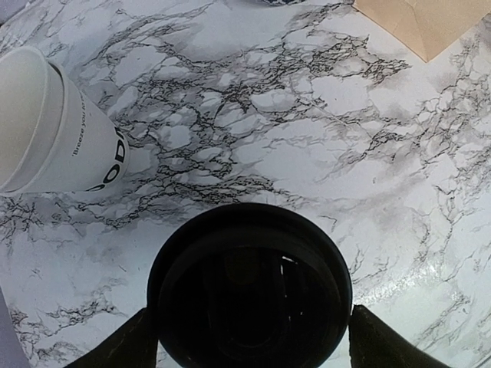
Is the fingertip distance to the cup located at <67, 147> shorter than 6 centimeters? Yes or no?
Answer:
No
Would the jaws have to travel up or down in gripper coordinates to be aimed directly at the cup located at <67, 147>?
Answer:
up
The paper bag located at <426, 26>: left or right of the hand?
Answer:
right
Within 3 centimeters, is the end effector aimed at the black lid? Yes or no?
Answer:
Yes
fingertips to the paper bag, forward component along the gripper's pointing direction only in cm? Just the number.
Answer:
17.5
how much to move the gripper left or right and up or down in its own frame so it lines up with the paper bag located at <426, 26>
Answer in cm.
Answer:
17.8 to the right / 16.1 up
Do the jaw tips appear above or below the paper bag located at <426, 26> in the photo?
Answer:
Below
